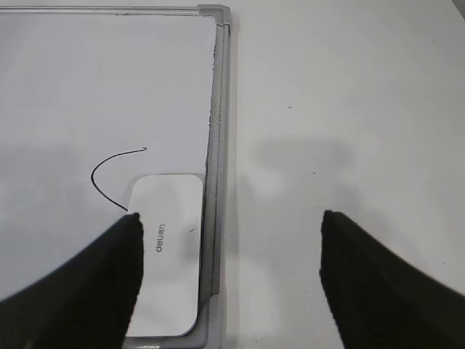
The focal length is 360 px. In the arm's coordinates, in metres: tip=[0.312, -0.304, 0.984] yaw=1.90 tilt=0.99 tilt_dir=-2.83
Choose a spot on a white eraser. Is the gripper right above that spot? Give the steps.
White eraser: at (167, 200)
Going straight down, the gripper lands at: (222, 319)
Error right in the image ≈ -0.046 m
Error up in the image ≈ 0.092 m
Image right, in the arm's axes = (cos(yaw), sin(yaw)) = (cos(1.90), sin(1.90)) = (-0.323, 0.946)
Image up, in the arm's axes = (-sin(yaw), cos(yaw)) = (-0.946, -0.323)
Move = error right · image right + error up · image up = -0.046 · (-0.323, 0.946) + 0.092 · (-0.946, -0.323) = (-0.072, -0.073) m
New position = tip + move = (0.312, -0.304) + (-0.072, -0.073) = (0.240, -0.377) m
Length of the move = √((-0.072)² + (-0.073)²) = 0.103 m
Lined up (within 0.02 m)? 0.103 ≥ 0.02, so no
